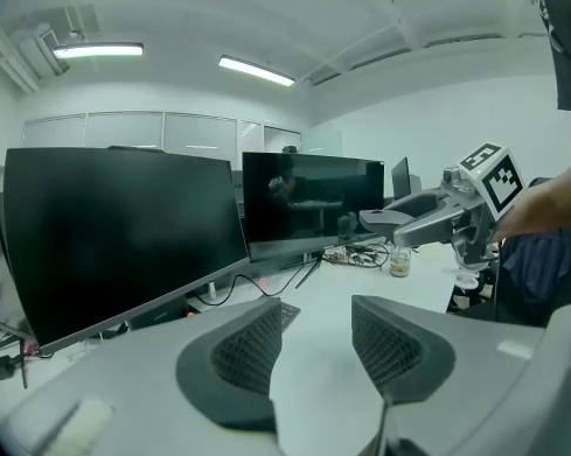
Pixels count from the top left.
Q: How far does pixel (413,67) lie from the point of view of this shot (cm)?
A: Roughly 166.1 centimeters.
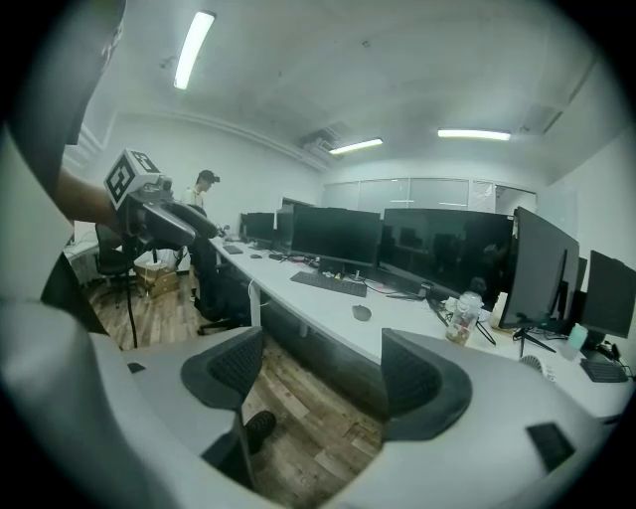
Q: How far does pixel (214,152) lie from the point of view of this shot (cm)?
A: Roughly 227.9 centimeters.
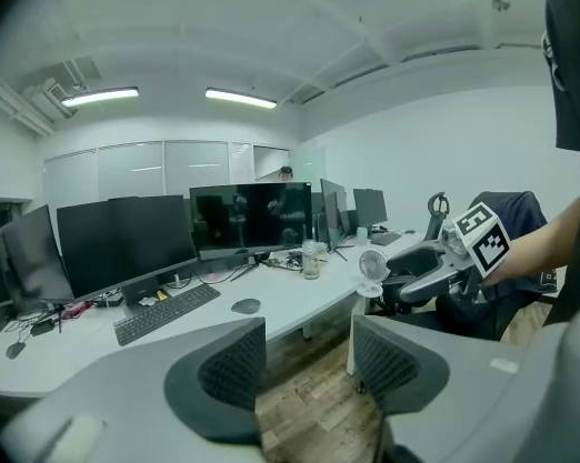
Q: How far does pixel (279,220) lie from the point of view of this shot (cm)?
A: Roughly 89.2 centimeters.
